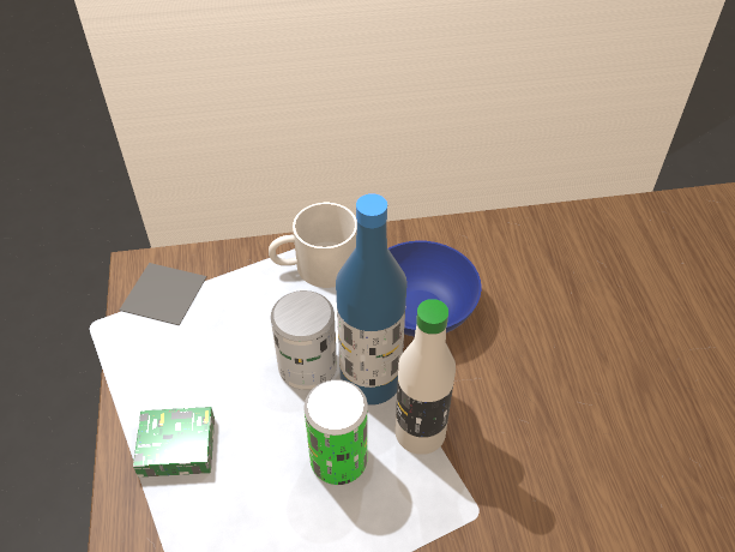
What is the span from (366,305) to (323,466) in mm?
188

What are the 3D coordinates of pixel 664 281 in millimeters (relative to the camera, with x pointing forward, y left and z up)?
(1072, -409, -7)

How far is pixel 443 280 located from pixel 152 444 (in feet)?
1.412

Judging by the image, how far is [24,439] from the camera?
1.905 metres

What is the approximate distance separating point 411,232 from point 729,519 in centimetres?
54.5

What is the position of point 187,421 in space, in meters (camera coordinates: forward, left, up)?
(0.897, 0.208, -0.168)

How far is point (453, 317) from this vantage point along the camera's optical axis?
101.8cm

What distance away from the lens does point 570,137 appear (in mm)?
1464

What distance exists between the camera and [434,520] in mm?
850

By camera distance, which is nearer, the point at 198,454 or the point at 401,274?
the point at 401,274

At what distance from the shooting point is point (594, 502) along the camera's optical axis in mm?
864

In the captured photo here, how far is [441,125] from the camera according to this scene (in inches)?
54.85

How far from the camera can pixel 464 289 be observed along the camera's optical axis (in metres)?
1.032

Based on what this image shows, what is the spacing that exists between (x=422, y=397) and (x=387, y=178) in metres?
0.731

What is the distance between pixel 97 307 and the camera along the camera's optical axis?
7.127ft

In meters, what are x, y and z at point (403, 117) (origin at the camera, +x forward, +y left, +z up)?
(1.365, -0.063, 0.279)

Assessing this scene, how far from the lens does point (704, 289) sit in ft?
3.486

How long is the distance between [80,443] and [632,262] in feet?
4.620

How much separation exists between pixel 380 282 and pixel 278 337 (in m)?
0.165
